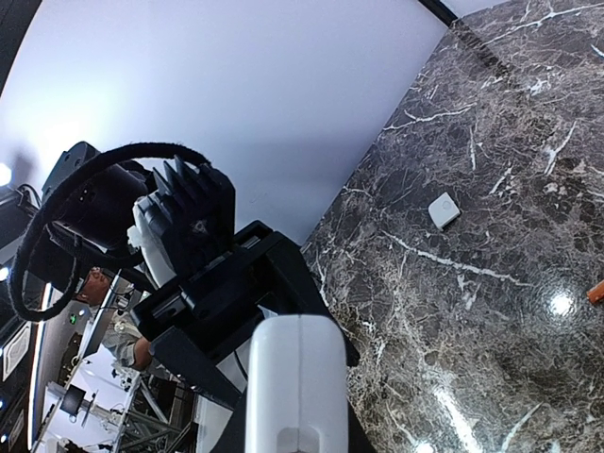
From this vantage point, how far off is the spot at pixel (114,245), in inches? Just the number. 7.9
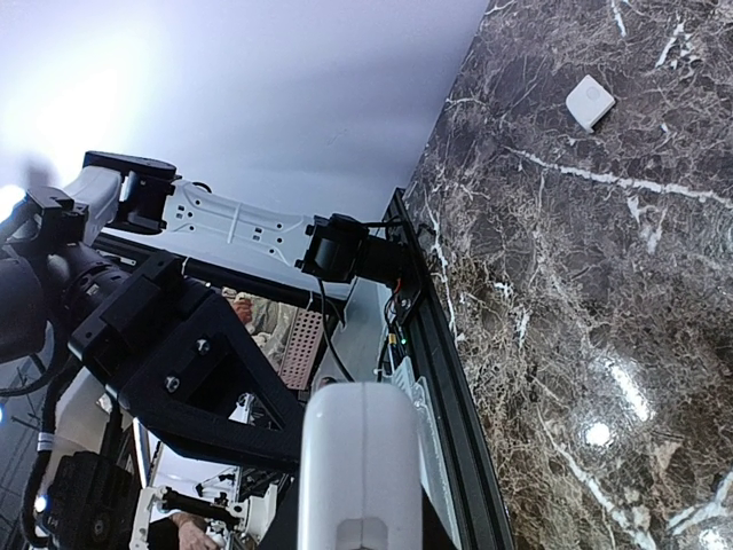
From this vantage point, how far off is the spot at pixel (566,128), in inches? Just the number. 11.0
